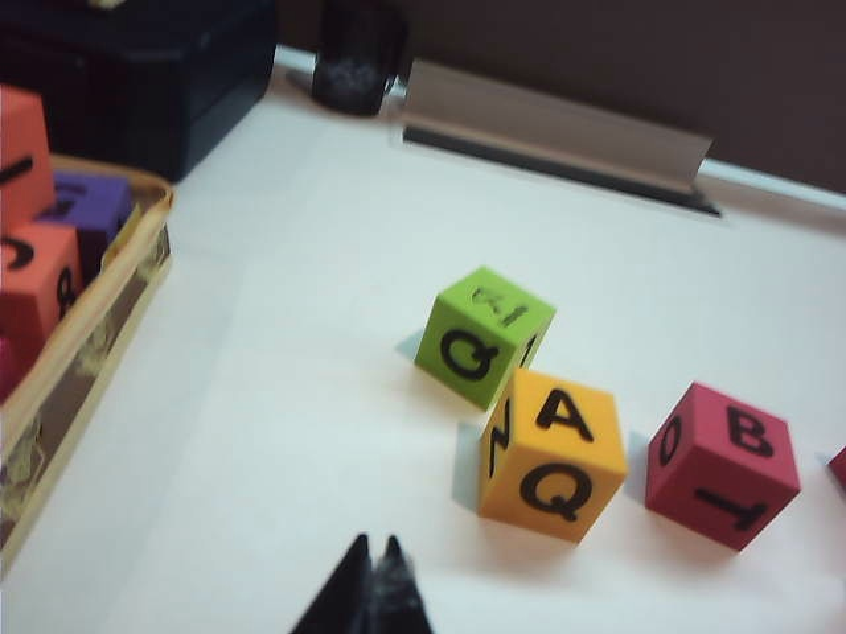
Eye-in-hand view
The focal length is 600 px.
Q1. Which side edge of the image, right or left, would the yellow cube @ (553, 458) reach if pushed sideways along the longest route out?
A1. left

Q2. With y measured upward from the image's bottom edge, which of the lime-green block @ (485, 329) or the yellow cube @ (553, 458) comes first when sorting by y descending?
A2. the lime-green block

